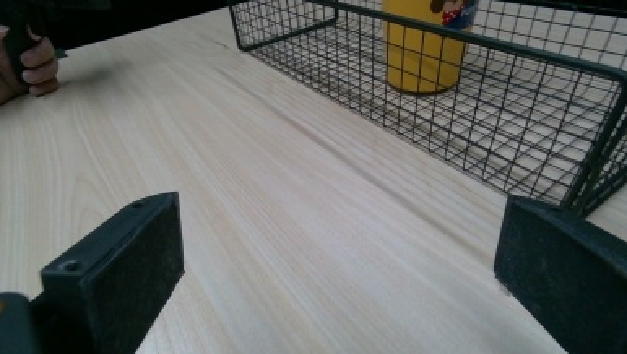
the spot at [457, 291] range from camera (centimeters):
15.4
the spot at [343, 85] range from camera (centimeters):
31.9
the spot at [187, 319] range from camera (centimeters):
15.3
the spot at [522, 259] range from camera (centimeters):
8.8
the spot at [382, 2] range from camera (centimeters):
26.9
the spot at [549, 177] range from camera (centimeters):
19.5
